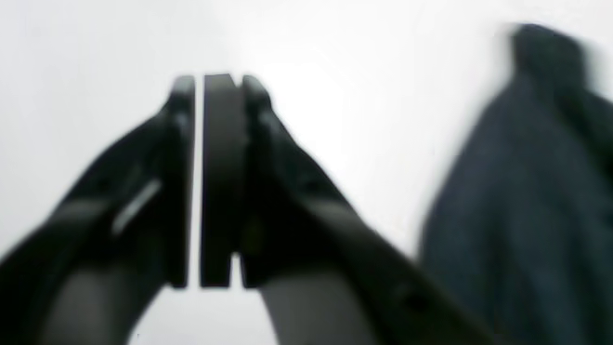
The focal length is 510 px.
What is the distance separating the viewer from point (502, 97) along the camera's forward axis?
334mm

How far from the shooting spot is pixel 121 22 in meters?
0.234

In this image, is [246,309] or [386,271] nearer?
[386,271]

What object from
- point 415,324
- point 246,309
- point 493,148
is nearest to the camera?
point 415,324

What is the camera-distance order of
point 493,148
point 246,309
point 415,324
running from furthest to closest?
point 493,148 → point 246,309 → point 415,324

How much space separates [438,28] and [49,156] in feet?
0.815

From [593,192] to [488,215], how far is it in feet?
0.289

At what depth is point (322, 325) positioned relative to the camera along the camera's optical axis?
76 mm

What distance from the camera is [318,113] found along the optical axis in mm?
267

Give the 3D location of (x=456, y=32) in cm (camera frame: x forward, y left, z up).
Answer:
(33.9, -9.2, 9.0)

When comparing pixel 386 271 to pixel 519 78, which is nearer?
pixel 386 271

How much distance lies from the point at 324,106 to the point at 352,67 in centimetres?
3.4

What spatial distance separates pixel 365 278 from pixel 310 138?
194mm

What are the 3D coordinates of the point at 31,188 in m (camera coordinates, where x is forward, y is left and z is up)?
(0.187, 0.110, -0.007)

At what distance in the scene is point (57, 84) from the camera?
8.19 inches

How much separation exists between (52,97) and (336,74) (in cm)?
15.0

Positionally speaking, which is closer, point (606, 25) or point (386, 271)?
point (386, 271)

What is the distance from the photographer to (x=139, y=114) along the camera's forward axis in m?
0.221

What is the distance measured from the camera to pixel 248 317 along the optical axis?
0.212m

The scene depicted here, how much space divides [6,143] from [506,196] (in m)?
0.259

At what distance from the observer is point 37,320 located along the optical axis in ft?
0.177

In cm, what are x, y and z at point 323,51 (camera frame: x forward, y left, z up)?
(28.5, -0.8, 6.8)

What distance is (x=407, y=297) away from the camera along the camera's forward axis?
6.7 cm
